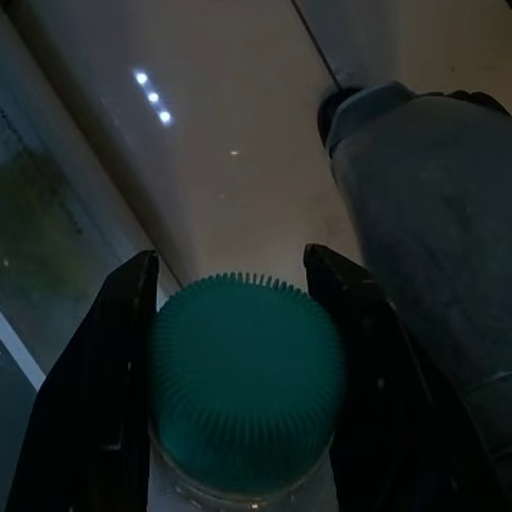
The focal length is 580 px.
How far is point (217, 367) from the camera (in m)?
0.078
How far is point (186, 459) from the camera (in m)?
0.075
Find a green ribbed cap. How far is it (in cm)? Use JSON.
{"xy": [245, 348], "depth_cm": 7.9}
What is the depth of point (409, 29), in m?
0.596
